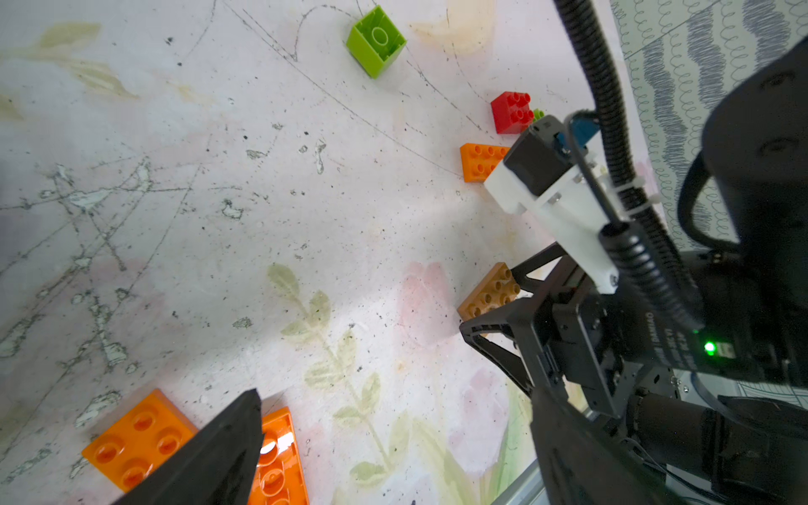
If this photo were rotated 90 degrees clockwise, would the red square at pixel (510,111) end up below or above the green square at pixel (377,41)?
a) above
b) below
-> b
If the red square at pixel (510,111) slides left in the image, does the sideways gap between it and the green square at pixel (377,41) get smaller?
a) yes
b) no
-> a
